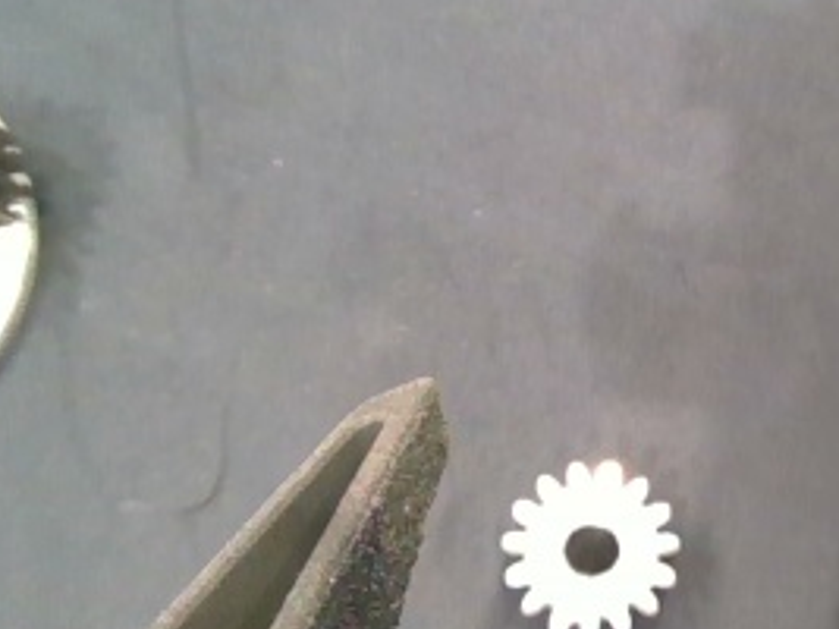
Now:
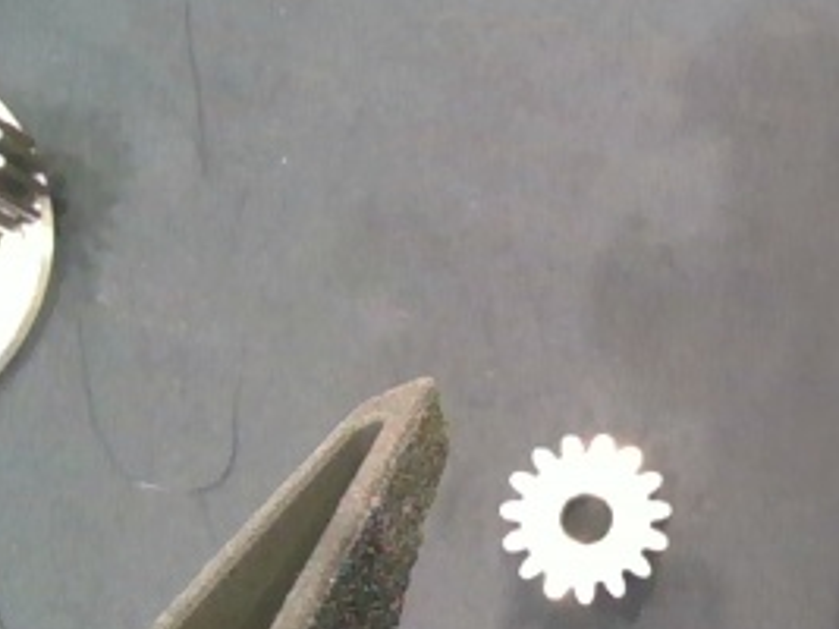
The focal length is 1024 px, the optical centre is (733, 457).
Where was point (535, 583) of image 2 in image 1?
[538, 618]
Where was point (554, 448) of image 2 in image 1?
[559, 475]
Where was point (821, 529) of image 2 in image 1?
[835, 560]
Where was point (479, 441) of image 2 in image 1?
[480, 464]
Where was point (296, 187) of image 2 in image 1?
[291, 191]
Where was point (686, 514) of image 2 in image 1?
[695, 541]
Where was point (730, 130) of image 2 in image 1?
[748, 139]
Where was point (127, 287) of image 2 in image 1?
[111, 295]
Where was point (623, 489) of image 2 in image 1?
[630, 520]
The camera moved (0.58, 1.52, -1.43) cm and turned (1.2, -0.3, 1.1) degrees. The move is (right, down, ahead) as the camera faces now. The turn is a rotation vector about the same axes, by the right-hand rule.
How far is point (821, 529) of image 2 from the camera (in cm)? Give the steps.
Match in image 1: (835, 560)
Lens distortion: small
With the camera's turn undone = (835, 560) rotated by (-1.2, 0.3, -1.1) degrees = (843, 580)
Shift in y = 580 - 529 = 51 px
Pixels from centre = 580 - 457 = 123 px
Depth = (focal length · move down - pixels from centre · move ahead) / shift = (1024 · 1.52 - 123 · (-1.43)) / 51 = (1556.48 - (-175.89)) / 51 = 1732.37 / 51 = 34.0 cm
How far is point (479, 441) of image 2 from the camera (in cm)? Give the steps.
Match in image 1: (480, 464)
Lens distortion: small
With the camera's turn undone = (480, 464) rotated by (-1.2, 0.3, -1.1) degrees = (486, 490)
Shift in y = 490 - 441 = 49 px
Pixels from centre = 490 - 457 = 33 px
Depth = (focal length · move down - pixels from centre · move ahead) / shift = (1024 · 1.52 - 33 · (-1.43)) / 49 = (1556.48 - (-47.19)) / 49 = 1603.67 / 49 = 32.7 cm
